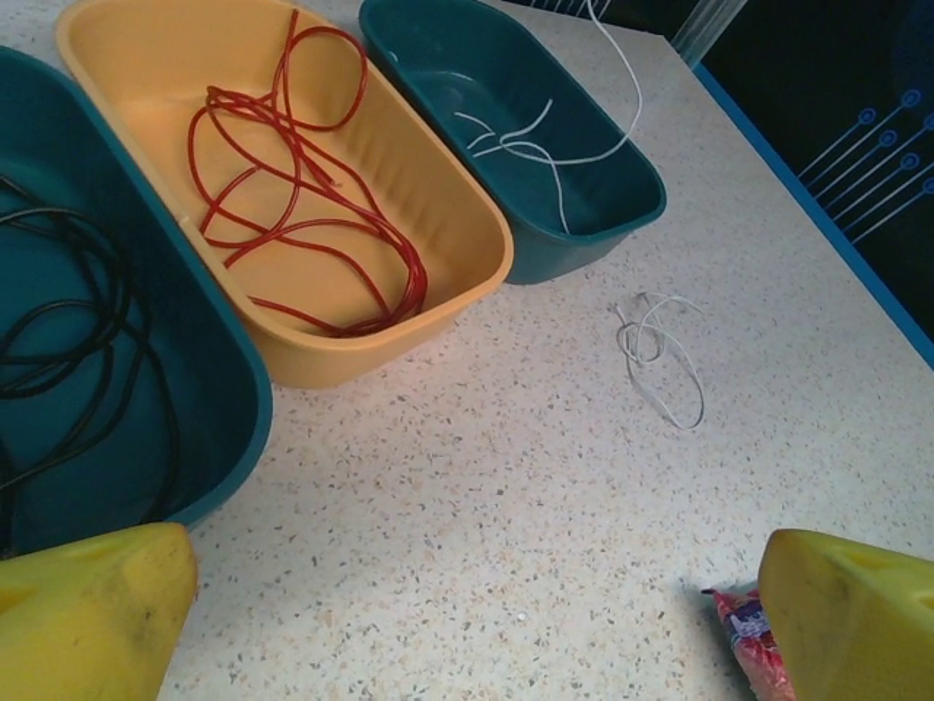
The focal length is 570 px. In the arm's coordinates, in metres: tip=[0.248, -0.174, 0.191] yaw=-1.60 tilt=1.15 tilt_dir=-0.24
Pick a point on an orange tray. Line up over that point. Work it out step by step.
Orange tray: at (143, 57)
Spot straight below the gripper: (291, 674)
Offset right in the picture ≈ -0.149 m
Offset up in the picture ≈ 0.298 m
Picture right, in the arm's axes = (cos(yaw), sin(yaw)) = (cos(-1.60), sin(-1.60)) = (-0.029, -1.000)
Picture up, in the arm's axes = (-sin(yaw), cos(yaw)) = (1.000, -0.029)
Move = offset right × picture right + offset up × picture up = -0.149 × (-0.029, -1.000) + 0.298 × (1.000, -0.029) = (0.302, 0.140) m
New position = tip + move = (0.248, -0.174) + (0.302, 0.140) = (0.550, -0.034) m
Distance to move = √(0.302² + 0.140²) = 0.333 m
Already lined up (within 0.02 m)? 0.333 ≥ 0.02, so no
